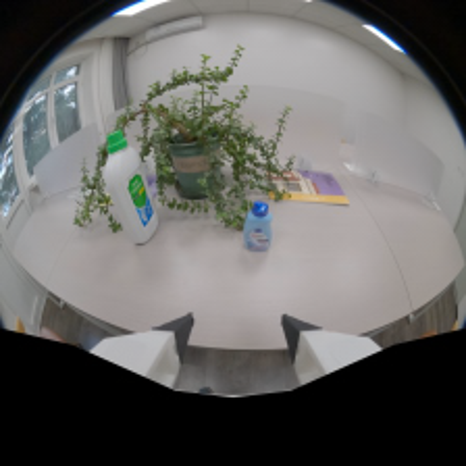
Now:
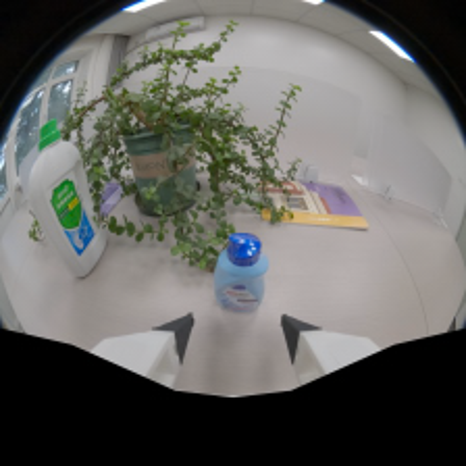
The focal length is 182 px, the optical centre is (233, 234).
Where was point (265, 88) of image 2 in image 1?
[267, 101]
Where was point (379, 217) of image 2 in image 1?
[362, 196]
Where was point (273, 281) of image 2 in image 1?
[277, 235]
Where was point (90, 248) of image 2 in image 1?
[151, 221]
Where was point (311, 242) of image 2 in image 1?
[302, 213]
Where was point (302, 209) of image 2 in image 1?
[298, 191]
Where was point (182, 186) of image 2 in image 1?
[219, 178]
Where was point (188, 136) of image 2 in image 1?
[218, 144]
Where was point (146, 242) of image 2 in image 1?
[191, 216]
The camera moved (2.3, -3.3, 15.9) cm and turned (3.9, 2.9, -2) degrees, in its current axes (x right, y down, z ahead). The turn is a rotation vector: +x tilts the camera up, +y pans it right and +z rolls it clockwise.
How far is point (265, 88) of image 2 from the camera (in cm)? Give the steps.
Match in image 1: (267, 101)
Lens distortion: too large to triangulate
Depth ≈ 31.7 cm
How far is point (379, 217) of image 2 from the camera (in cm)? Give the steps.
Match in image 1: (362, 196)
Lens distortion: too large to triangulate
Depth ≈ 38.3 cm
